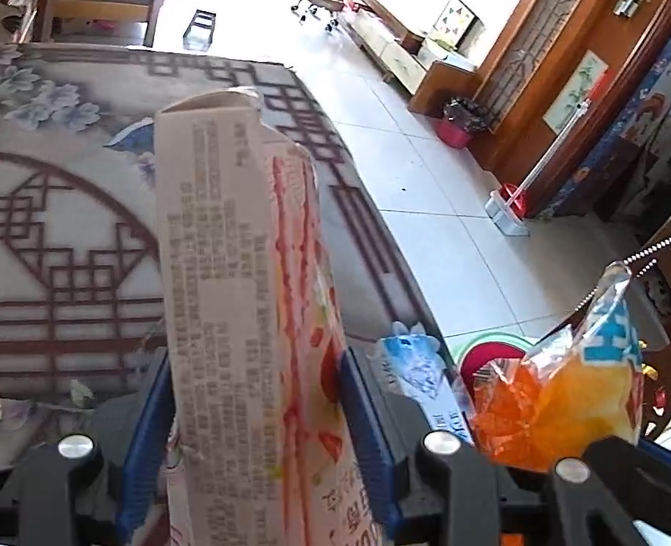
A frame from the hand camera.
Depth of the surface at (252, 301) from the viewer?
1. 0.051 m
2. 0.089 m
2. 0.089 m
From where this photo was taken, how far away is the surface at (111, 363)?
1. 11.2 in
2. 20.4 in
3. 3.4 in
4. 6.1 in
1. 11.2 in
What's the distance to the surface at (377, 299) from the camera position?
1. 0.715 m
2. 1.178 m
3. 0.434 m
3. 0.434 m
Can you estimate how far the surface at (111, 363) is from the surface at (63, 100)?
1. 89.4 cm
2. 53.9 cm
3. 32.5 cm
3. 32.5 cm
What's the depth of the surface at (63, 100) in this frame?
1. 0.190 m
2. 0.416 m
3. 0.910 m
2. 0.416 m
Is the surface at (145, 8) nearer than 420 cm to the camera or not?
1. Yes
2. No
1. Yes
